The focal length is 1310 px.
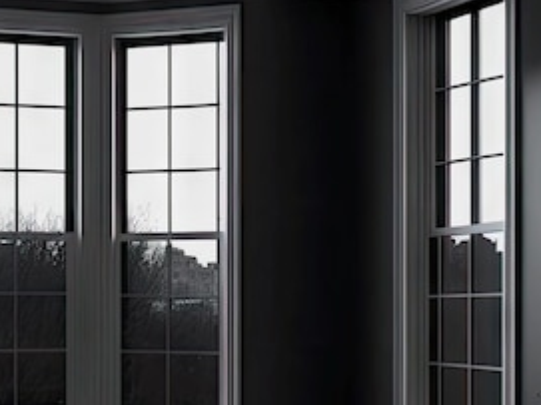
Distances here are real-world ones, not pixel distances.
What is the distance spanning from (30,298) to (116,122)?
48.0 inches

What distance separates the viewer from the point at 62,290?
8161 mm

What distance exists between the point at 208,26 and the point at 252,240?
4.38ft

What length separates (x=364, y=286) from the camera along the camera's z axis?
778 cm

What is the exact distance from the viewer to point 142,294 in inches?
320

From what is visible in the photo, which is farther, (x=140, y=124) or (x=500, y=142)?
(x=140, y=124)

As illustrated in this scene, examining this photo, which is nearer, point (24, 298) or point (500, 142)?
point (500, 142)

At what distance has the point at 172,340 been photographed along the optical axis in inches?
317

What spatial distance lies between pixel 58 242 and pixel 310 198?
1618mm

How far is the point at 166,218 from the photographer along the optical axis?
8137 millimetres

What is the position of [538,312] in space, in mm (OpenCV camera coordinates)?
(1269, 521, 6196)

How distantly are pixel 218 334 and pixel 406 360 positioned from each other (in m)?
1.26

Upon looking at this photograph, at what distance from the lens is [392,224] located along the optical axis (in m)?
7.47

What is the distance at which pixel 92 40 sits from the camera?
8271 millimetres

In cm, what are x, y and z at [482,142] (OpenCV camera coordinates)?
(111, -31, 691)

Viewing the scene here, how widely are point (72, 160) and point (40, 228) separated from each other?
472 mm

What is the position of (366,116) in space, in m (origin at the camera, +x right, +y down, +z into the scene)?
(0.57, -0.51, 7.81)

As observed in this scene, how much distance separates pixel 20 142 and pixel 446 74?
2.69 metres

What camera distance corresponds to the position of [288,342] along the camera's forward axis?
7.72 meters

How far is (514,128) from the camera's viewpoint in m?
6.42
